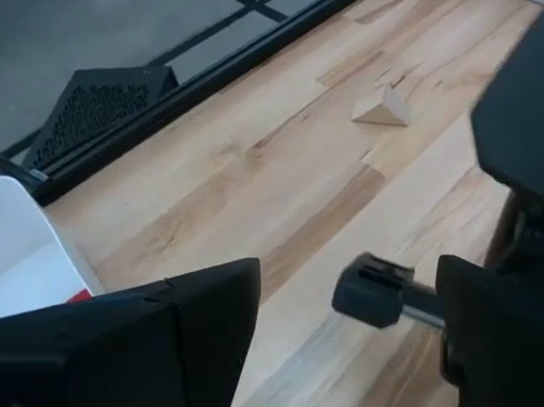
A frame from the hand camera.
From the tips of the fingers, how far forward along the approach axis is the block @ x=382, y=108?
about 30 cm
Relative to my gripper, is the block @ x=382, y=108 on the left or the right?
right
